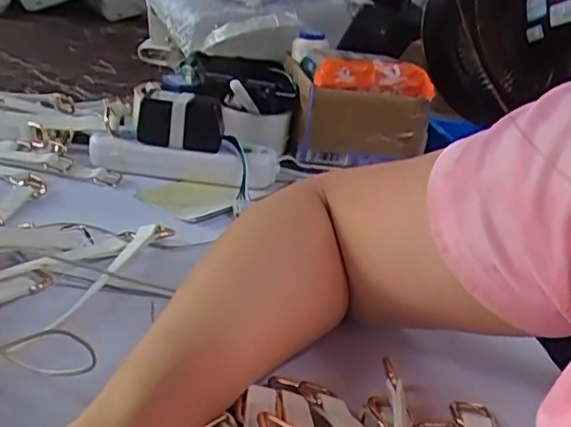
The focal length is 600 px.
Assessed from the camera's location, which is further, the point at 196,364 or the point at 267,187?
the point at 267,187

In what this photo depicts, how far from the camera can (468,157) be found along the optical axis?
0.300 meters

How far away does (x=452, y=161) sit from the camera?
12.15 inches

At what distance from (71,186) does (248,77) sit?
248 mm

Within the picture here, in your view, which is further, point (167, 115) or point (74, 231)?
point (167, 115)

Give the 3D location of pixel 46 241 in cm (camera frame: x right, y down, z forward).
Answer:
(-16.0, 1.9, 40.3)

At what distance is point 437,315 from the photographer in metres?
0.337

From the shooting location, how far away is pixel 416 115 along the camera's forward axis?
63.7 cm

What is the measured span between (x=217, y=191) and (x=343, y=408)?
0.290 metres

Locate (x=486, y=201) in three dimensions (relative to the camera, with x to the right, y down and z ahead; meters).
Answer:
(0.094, -0.006, 0.280)

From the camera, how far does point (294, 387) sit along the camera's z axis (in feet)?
1.054

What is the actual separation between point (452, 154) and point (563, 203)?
0.249 ft

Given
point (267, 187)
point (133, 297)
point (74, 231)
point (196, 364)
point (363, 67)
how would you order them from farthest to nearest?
point (363, 67) → point (267, 187) → point (74, 231) → point (133, 297) → point (196, 364)

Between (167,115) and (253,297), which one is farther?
(167,115)

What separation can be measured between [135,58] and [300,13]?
318 millimetres

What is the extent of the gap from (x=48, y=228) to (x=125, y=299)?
0.086 metres

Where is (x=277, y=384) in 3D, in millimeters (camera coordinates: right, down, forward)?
(-4, 93, 328)

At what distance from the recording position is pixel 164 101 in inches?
21.59

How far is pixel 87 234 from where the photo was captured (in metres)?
0.437

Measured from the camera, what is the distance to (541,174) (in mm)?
259

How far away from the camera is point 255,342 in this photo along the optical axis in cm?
29.3

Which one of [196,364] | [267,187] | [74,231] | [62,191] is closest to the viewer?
[196,364]

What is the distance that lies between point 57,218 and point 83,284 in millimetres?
82
